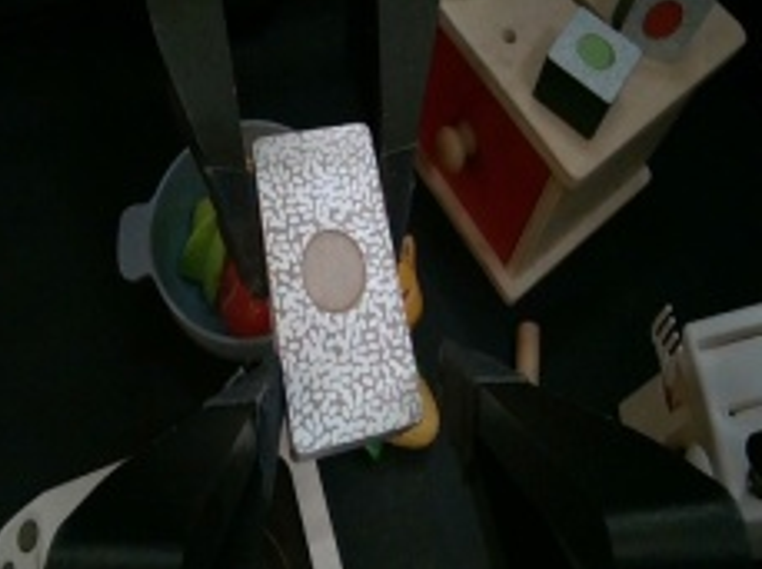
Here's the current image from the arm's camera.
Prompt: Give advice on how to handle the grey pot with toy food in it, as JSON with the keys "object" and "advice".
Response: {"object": "grey pot", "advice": "Hold it by the rim or side handle and keep it level so the contents don't spill out."}

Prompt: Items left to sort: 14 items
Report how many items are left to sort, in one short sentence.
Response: There are 14 items left to sort.

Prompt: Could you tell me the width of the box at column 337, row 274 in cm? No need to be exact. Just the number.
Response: 4

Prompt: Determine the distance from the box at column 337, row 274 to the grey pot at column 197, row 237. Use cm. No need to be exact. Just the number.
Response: 19

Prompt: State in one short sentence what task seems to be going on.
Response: The gripper seems to be picking up or moving a patterned rectangular block among toy kitchen items.

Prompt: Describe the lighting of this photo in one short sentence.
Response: The photo is dimly lit, with a very dark background.

